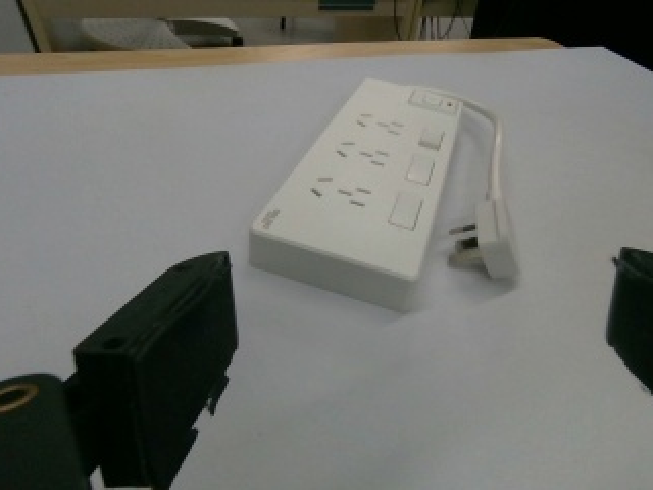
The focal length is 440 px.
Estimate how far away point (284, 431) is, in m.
0.170
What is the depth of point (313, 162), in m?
0.263
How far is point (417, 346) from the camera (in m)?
0.210
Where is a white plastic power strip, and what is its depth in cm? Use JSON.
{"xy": [341, 227], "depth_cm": 22.5}
